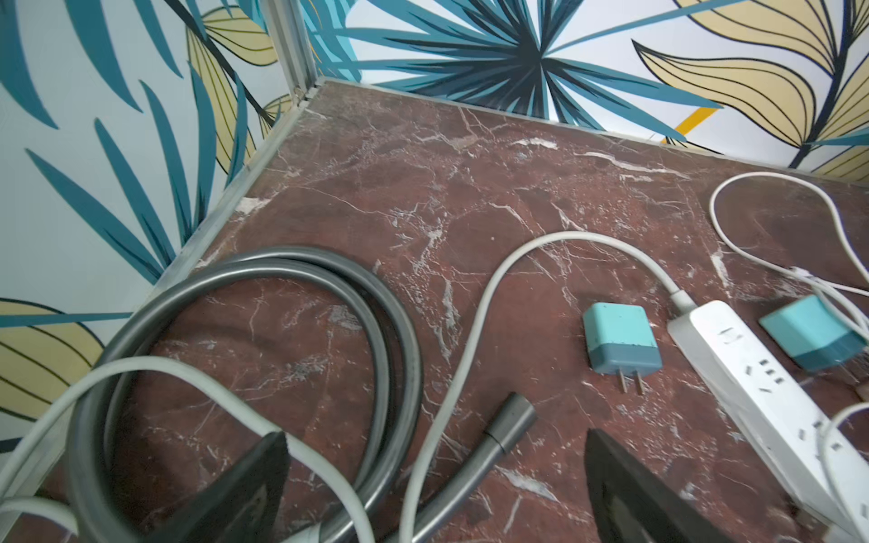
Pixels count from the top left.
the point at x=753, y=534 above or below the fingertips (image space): below
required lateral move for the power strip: right
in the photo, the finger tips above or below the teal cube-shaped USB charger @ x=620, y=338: below
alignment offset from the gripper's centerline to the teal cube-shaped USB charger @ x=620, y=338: right: 13.6 cm, then down: 5.3 cm
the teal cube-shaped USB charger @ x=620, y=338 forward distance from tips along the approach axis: 11.4 cm
